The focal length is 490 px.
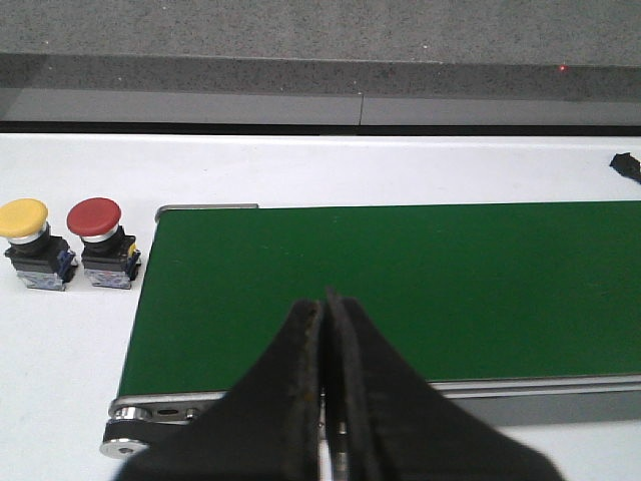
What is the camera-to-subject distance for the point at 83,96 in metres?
0.533

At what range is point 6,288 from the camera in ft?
1.358

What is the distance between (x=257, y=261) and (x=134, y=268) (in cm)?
12.9

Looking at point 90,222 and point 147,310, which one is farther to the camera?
point 90,222

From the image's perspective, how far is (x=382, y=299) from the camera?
1.099ft

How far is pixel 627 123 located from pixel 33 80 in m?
0.670

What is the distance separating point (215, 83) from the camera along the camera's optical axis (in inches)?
20.56

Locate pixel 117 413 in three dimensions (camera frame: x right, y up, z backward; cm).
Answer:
(-11.3, -10.8, -27.6)

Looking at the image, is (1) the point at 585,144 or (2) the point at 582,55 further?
(1) the point at 585,144

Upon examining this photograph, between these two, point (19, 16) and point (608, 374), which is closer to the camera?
point (608, 374)

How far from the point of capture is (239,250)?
14.26 inches

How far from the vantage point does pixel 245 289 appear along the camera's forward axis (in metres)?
0.338

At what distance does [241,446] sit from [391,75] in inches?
19.57

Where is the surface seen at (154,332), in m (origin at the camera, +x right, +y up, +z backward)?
(-0.105, -0.072, -0.312)

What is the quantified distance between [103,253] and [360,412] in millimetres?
362

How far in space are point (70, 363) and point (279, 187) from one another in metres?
0.245

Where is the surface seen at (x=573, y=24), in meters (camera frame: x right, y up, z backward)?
(0.294, 0.226, -0.578)

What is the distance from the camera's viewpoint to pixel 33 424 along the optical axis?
33.6 centimetres

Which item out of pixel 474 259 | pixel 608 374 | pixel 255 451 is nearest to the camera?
pixel 255 451

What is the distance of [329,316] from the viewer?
116 mm

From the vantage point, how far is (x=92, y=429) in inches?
13.23

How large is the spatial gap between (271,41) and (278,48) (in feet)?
0.055

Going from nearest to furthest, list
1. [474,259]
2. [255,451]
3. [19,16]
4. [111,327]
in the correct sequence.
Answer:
[255,451] → [474,259] → [111,327] → [19,16]
